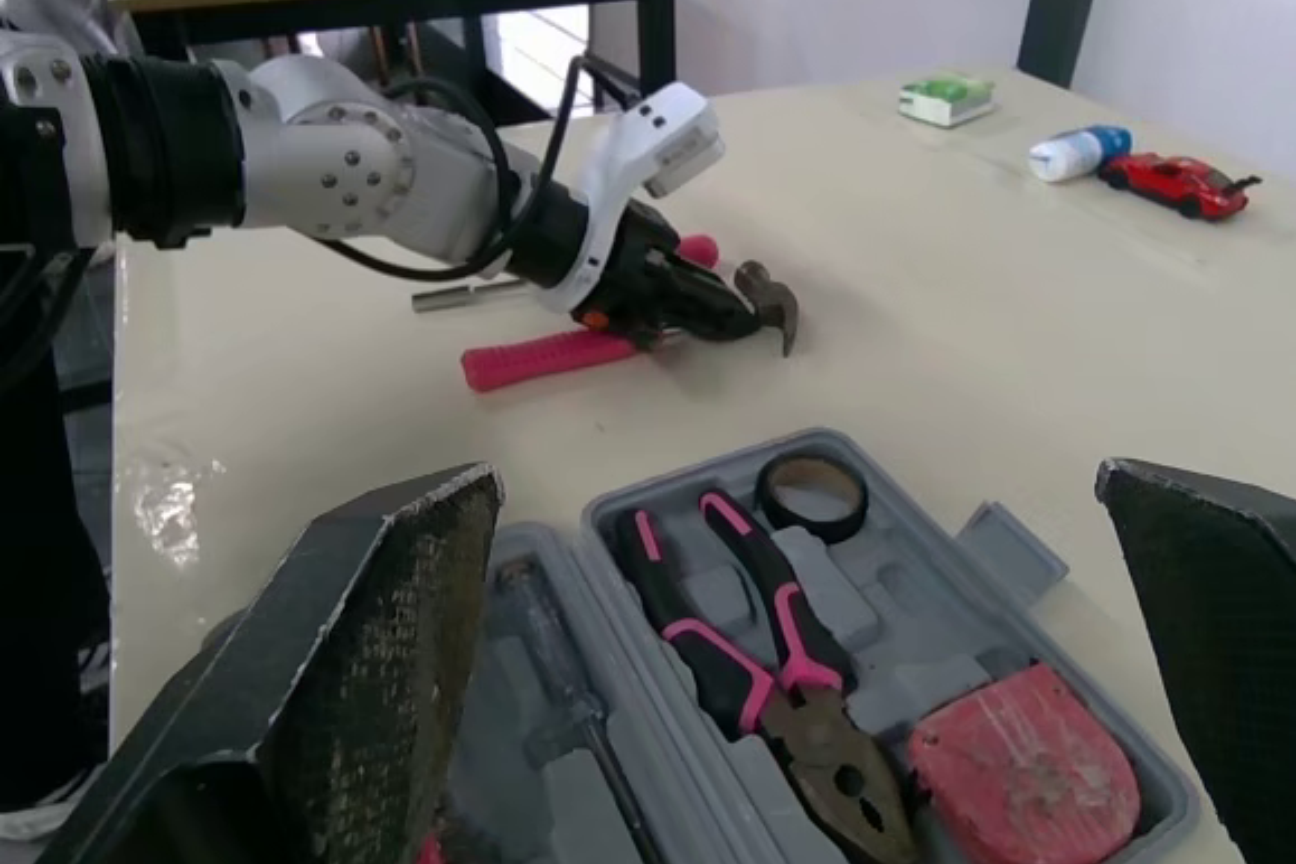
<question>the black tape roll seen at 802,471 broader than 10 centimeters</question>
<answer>no</answer>
